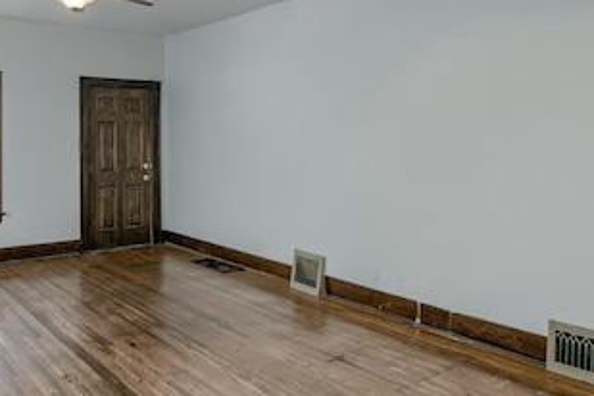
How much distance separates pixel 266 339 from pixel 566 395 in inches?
76.9

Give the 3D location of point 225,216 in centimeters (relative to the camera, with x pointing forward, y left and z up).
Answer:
(682, 86, -19)

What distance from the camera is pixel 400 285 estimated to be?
4798 mm

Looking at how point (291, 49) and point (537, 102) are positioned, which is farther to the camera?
point (291, 49)

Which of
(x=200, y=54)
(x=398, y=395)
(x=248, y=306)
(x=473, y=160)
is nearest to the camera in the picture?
(x=398, y=395)

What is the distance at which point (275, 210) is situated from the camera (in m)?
6.09

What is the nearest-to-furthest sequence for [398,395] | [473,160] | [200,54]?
[398,395], [473,160], [200,54]

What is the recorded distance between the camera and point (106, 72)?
716 cm

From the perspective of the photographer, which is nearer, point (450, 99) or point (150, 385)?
point (150, 385)

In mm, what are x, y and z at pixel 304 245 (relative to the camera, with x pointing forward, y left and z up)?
(5716, -61, -437)

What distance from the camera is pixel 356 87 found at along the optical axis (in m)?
5.03

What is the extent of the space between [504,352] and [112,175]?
5.20 m

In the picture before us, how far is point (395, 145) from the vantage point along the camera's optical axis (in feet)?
15.6

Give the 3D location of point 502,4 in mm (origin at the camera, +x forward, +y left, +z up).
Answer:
(3932, -1429, 1359)

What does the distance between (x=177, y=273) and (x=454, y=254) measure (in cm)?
310

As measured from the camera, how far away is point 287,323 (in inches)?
184

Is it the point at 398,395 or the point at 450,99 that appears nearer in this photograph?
the point at 398,395

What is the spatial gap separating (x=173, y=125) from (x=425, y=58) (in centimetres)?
416

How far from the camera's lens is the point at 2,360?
12.6 feet

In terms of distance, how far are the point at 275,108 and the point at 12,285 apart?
10.4ft

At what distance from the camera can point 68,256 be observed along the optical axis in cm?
696

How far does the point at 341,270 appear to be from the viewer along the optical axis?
17.5ft

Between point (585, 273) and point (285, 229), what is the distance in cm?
297
